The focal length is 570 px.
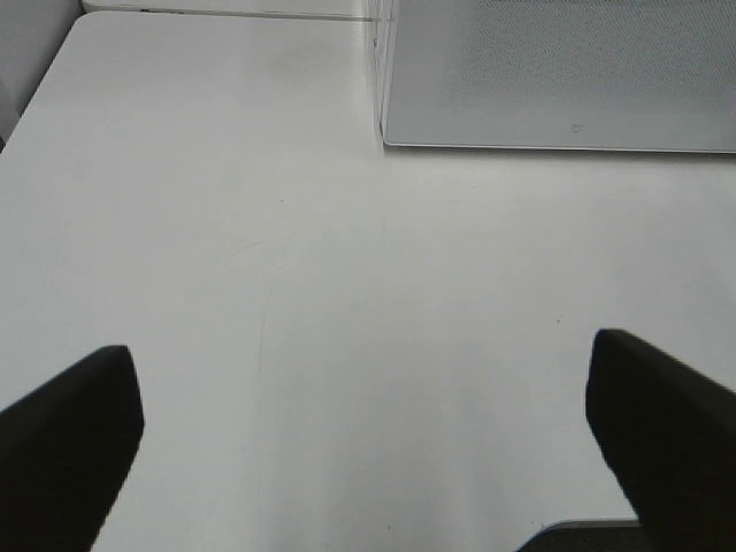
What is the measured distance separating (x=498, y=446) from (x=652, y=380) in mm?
291

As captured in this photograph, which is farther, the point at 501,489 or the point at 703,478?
the point at 501,489

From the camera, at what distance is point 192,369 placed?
39.0cm

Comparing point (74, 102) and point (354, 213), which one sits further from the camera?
point (74, 102)

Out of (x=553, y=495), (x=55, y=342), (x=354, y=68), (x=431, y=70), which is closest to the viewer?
(x=553, y=495)

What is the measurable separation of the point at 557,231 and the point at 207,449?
12.87 inches

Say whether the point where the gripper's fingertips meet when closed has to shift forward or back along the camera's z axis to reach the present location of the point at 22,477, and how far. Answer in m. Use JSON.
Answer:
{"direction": "back", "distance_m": 0.038}

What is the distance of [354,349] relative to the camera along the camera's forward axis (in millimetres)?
407

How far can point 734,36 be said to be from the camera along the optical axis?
45.7cm

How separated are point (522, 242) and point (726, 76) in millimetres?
224

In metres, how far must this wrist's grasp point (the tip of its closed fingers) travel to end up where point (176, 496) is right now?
0.268

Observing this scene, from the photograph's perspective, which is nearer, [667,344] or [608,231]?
[667,344]

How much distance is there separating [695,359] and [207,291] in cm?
36.3

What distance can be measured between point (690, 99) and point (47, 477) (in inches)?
22.08

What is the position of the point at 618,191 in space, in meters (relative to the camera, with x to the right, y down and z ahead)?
(0.232, -0.055, 0.526)

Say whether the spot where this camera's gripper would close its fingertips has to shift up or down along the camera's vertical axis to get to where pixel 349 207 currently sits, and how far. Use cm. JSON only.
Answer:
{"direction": "up", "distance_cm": 7.0}

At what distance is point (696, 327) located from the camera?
43.5cm

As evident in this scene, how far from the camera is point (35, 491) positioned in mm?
86

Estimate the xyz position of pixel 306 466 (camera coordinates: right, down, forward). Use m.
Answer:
(-0.037, 0.133, 0.352)

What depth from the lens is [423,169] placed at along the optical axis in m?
0.533

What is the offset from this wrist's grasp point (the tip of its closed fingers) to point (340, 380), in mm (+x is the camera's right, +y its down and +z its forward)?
(-17, 57, 271)

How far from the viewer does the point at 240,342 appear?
40.6cm

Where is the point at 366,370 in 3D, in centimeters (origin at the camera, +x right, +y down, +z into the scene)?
(0.0, 8.4, 39.7)

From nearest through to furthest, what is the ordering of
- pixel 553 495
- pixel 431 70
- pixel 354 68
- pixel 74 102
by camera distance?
pixel 553 495, pixel 431 70, pixel 74 102, pixel 354 68

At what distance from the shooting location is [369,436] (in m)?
0.367

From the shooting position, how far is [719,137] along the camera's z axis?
0.542m

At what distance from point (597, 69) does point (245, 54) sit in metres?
0.372
